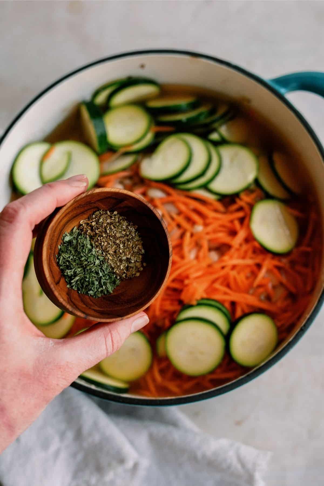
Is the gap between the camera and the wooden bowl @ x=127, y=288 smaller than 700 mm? Yep.
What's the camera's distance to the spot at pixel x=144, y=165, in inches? It's 18.7 in away.
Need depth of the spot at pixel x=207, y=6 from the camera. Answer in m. 0.517 m or so.
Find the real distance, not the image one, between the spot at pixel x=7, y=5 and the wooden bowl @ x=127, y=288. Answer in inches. About 10.1 in, straight-line.
